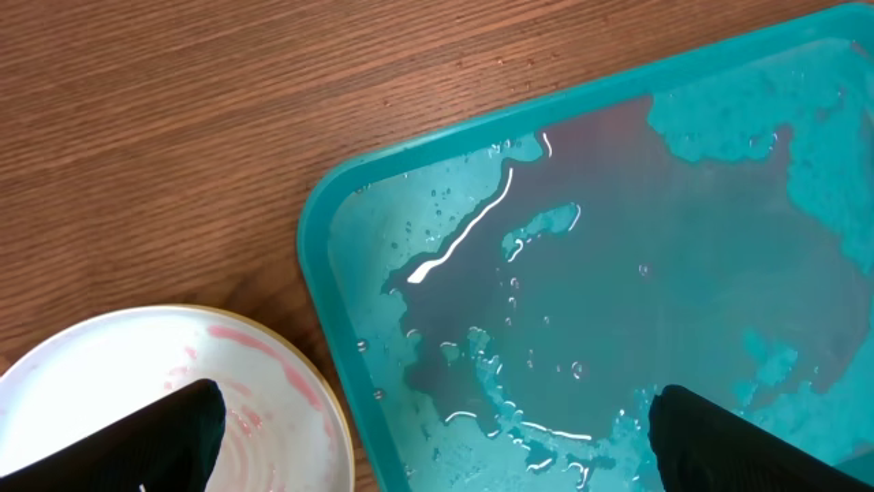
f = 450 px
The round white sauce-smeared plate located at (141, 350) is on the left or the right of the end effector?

left

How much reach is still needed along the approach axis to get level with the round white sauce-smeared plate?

approximately 11.2 centimetres

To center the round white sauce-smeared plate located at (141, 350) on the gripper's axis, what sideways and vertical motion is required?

left 15.6 centimetres / down 7.8 centimetres

